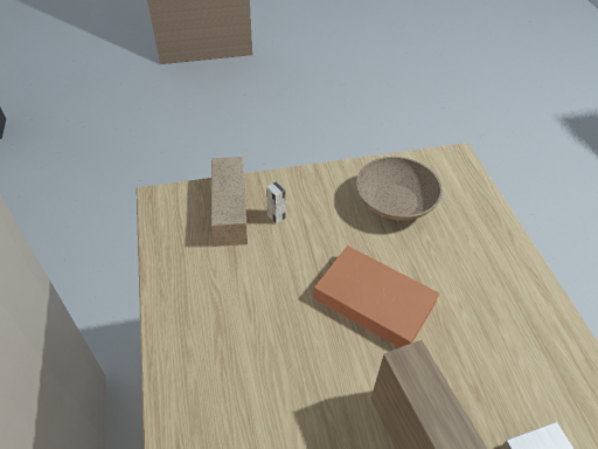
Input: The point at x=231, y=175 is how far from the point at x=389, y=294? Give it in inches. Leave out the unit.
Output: 11.6
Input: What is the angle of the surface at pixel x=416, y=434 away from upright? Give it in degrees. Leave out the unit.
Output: 0
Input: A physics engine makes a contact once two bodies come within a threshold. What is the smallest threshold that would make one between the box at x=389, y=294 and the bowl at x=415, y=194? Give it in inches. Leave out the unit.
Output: 2.8
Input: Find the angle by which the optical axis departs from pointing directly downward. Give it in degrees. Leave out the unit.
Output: 41
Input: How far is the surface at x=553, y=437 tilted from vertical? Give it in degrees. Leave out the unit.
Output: 90
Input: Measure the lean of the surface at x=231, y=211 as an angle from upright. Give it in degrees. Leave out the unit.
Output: 90
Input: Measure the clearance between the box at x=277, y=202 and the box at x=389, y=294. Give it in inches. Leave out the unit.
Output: 4.5
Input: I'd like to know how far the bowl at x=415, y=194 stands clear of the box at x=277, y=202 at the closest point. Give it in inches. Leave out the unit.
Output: 4.4
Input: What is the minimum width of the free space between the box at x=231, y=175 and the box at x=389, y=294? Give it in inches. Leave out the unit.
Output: 5.1
